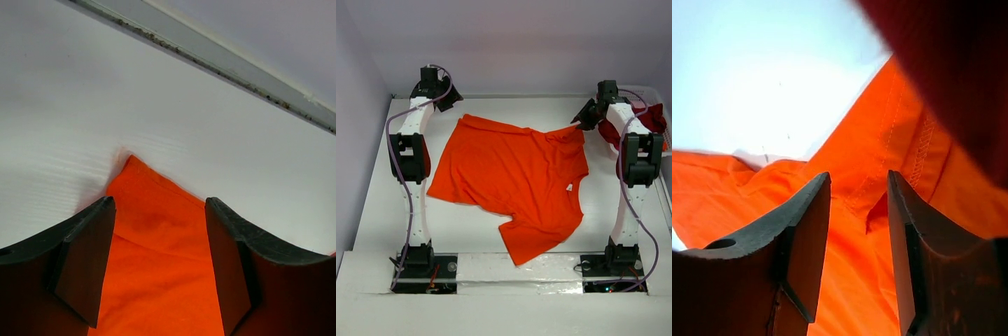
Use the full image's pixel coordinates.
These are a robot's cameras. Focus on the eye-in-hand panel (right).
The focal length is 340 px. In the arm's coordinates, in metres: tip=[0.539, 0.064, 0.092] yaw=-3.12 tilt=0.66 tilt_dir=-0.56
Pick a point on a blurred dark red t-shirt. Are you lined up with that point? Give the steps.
Blurred dark red t-shirt: pixel (1004, 39)
Going straight down, the gripper lands at: (916, 124)
Offset right in the picture ≈ 0.039 m
Offset up in the picture ≈ 0.054 m
Picture right, in the arm's axes = (cos(yaw), sin(yaw)) = (cos(-3.12), sin(-3.12)) = (-1.000, -0.022)
Picture up, in the arm's axes = (-sin(yaw), cos(yaw)) = (0.022, -1.000)
Move = offset right × picture right + offset up × picture up = 0.039 × (-1.000, -0.022) + 0.054 × (0.022, -1.000) = (-0.038, -0.055) m
Goal = tip + move = (0.539, 0.064) + (-0.038, -0.055) = (0.501, 0.009) m
Length of the move = √((-0.038)² + (-0.055)²) = 0.067 m
Lined up (within 0.02 m)? 0.067 ≥ 0.02, so no
